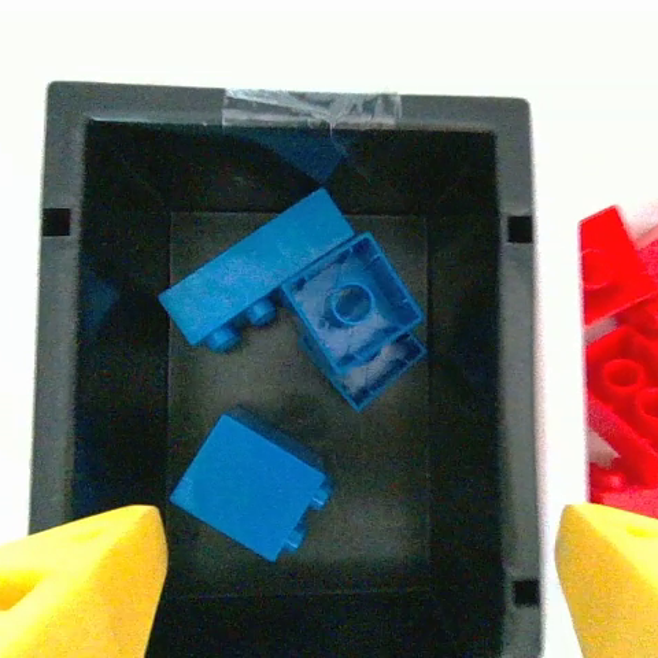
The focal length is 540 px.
If a cursor that belongs on the blue brick at column 352, row 305 sat on the blue lego at column 251, row 483 instead, which way would it be off, right or left? Left
If this image had been mistakenly mirrored left-to-right, on which side of the blue lego at column 251, row 483 would the blue brick at column 352, row 305 appear, right or left? Left
